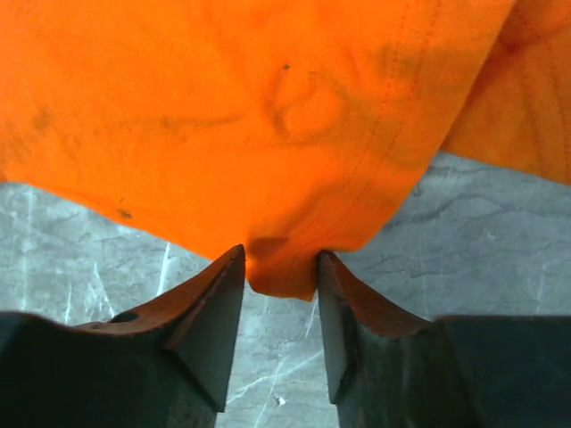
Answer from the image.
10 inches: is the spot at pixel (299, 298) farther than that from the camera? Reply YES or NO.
NO

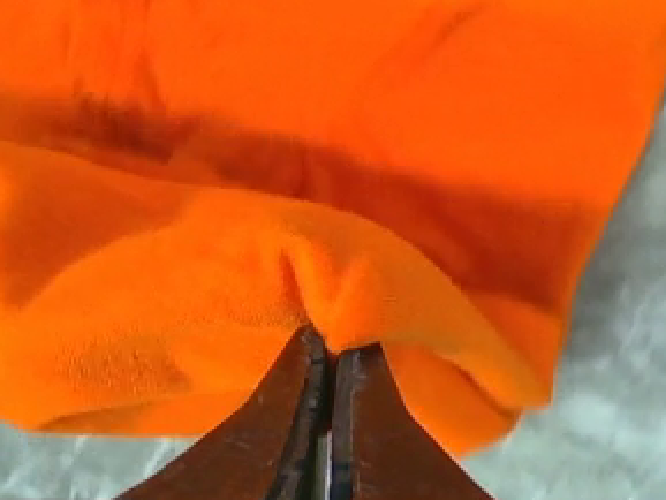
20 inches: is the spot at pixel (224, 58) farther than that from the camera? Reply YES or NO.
NO

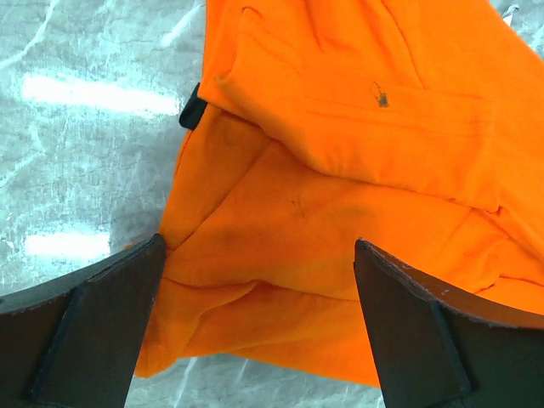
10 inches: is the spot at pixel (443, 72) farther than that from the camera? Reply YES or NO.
NO

